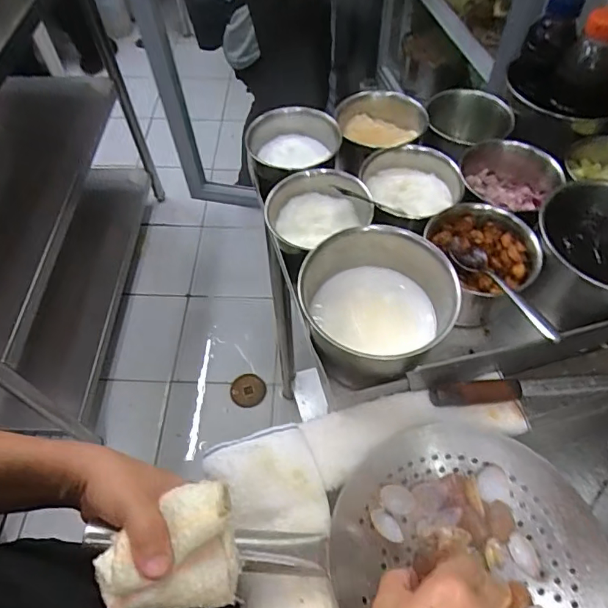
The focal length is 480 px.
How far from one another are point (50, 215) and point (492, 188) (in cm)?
126.8

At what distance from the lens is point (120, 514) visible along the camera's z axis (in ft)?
1.20

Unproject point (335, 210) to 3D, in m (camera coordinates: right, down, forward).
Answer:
(0.040, -0.119, 0.615)

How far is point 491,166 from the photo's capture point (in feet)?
2.12

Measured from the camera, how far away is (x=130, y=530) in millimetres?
353

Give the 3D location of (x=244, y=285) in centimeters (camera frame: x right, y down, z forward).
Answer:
(-21.6, -6.5, 174.8)

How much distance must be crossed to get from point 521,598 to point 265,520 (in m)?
0.24

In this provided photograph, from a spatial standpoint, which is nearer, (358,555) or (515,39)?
(358,555)

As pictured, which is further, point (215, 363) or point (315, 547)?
point (215, 363)

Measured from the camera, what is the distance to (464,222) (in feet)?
1.86

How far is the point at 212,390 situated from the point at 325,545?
0.98 metres

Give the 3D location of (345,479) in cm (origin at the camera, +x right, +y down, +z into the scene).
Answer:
(4.1, 17.4, 47.9)

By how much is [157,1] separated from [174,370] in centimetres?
93.0

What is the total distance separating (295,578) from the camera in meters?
0.42

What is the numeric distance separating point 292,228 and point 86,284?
133.9cm

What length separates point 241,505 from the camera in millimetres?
455

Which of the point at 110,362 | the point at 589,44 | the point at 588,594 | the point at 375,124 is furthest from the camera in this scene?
the point at 110,362

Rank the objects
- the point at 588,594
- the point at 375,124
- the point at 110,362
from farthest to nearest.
the point at 110,362 > the point at 375,124 > the point at 588,594

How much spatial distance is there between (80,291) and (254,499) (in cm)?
147.9

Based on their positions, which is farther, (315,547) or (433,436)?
(433,436)

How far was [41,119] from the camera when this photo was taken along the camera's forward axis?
1219mm

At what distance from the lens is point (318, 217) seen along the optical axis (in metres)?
0.61

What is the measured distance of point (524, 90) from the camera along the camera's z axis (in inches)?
26.38
